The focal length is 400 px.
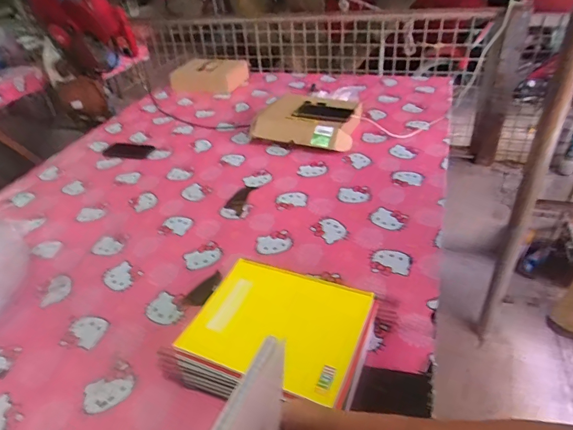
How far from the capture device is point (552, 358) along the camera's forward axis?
168.6 cm

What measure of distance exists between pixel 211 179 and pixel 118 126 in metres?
0.594

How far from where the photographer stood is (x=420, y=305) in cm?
75.3

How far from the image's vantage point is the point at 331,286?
676 millimetres

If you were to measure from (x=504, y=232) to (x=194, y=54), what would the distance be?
5.973 ft

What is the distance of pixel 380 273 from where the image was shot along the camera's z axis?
82.5 centimetres

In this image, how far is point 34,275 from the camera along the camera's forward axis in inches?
35.86

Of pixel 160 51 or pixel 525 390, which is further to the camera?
pixel 160 51

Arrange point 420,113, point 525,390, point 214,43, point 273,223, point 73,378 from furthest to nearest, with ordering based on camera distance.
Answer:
point 214,43
point 525,390
point 420,113
point 273,223
point 73,378

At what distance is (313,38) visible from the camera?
178.1cm

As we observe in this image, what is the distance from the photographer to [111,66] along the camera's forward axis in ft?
6.634

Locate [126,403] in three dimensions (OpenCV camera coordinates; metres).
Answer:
(-0.258, 0.303, 0.650)

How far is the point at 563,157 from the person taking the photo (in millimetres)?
1940

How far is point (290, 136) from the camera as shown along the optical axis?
1290 millimetres

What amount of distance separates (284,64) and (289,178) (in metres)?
0.999

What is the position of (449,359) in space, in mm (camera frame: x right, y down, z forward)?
(682, 607, 1691)

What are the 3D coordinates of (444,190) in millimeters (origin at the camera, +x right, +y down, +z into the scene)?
(402, -62, 1029)

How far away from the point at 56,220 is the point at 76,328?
416 millimetres

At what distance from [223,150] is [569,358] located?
5.362 feet

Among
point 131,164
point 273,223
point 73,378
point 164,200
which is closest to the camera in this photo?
point 73,378

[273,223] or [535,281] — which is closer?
[273,223]

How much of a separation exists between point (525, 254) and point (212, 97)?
1.769 metres

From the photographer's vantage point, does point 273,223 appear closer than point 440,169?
Yes
